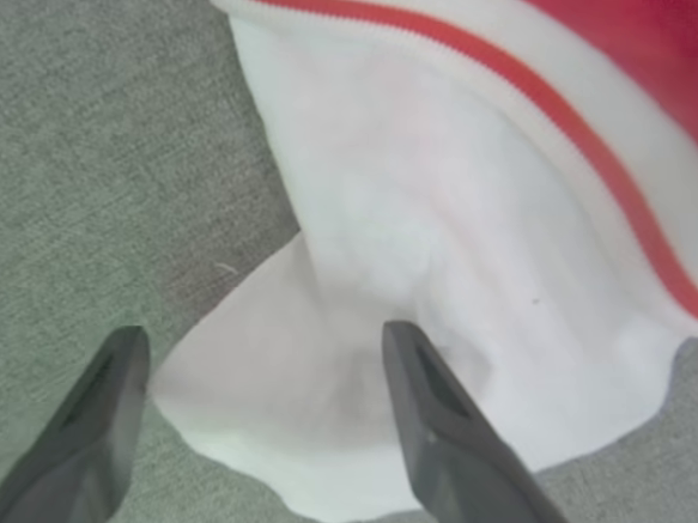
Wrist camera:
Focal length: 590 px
Operator: How far is the spot at (47,395) to the spot at (59,174)?
A) 3.7 cm B) 5.3 cm C) 7.5 cm D) 2.6 cm
Robot: B) 5.3 cm
Operator: Can you tell how far the spot at (498,487) is from the camera?
A) 7.3 cm B) 4.5 cm
Robot: A) 7.3 cm
Operator: Give me the range from the camera to the spot at (400,268).
A) 3.7 cm B) 2.0 cm C) 6.5 cm D) 11.6 cm
Robot: D) 11.6 cm
Operator: Guess how far the spot at (59,174) is from the lens.
A) 25.3 cm B) 12.2 cm C) 2.8 cm D) 5.9 cm
Robot: B) 12.2 cm
Operator: camera to the spot at (47,395) distance pls
A) 2.1 cm B) 7.2 cm C) 3.9 cm D) 13.2 cm
Robot: D) 13.2 cm
